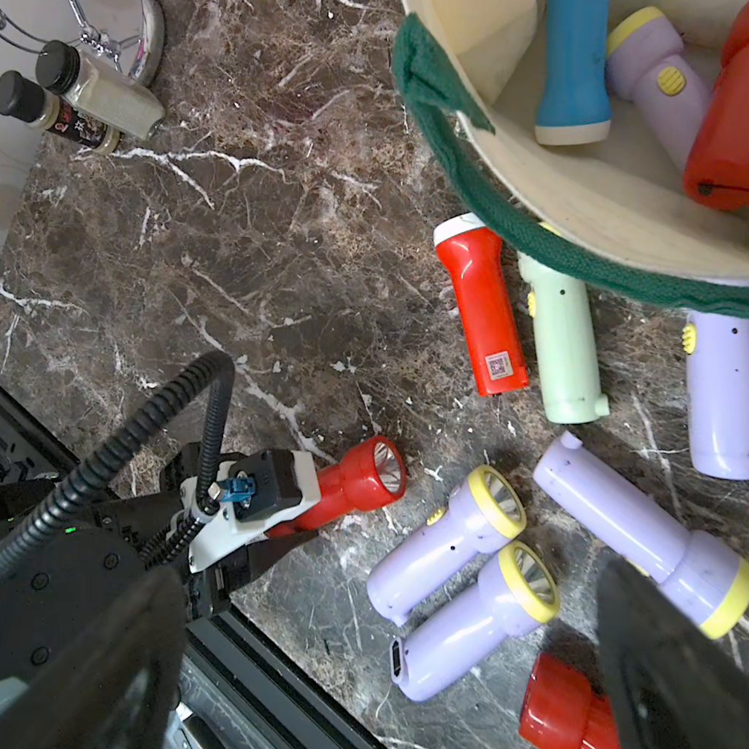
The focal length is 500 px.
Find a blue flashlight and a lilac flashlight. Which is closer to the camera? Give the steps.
Blue flashlight: at (572, 119), depth ≈ 31.6 cm
Lilac flashlight: at (706, 581), depth ≈ 26.6 cm
Compare the depths: 26.6 < 31.6
Answer: lilac flashlight
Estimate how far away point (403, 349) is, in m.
0.395
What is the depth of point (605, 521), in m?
0.296
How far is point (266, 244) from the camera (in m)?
0.459
